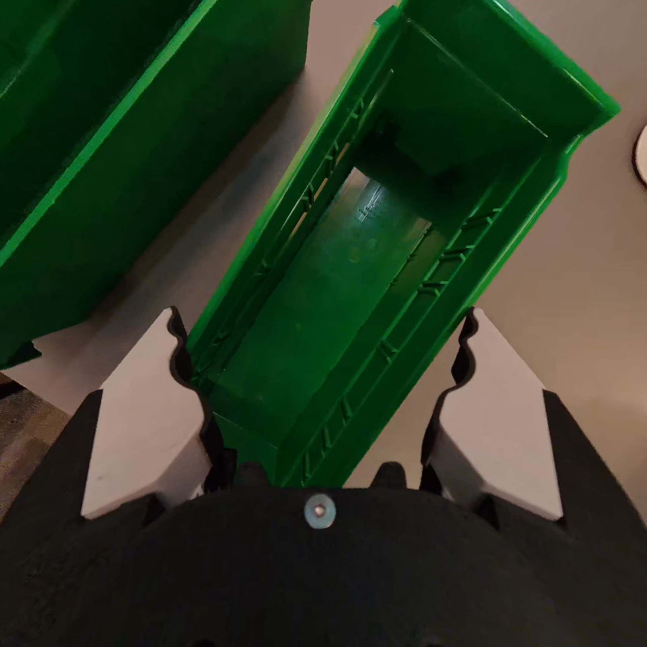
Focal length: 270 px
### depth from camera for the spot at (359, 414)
The spot at (359, 414) sits about 16 cm away.

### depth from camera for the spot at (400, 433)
The spot at (400, 433) sits about 25 cm away.

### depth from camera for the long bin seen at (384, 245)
The long bin seen at (384, 245) sits about 22 cm away.

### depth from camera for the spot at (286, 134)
The spot at (286, 134) sits about 20 cm away.

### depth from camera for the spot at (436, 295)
The spot at (436, 295) sits about 15 cm away.

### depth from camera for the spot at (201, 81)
The spot at (201, 81) sits about 13 cm away.

